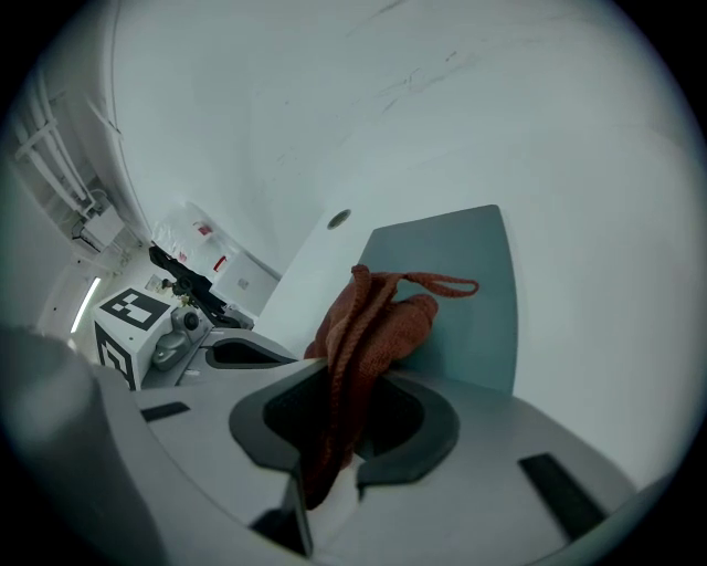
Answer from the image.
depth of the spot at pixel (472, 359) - 7.9 cm
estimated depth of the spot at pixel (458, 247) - 12.7 cm
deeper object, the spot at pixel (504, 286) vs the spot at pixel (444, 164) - The spot at pixel (444, 164)
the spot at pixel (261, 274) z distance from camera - 97.1 cm
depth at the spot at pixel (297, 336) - 21.6 cm
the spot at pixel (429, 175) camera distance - 25.1 cm
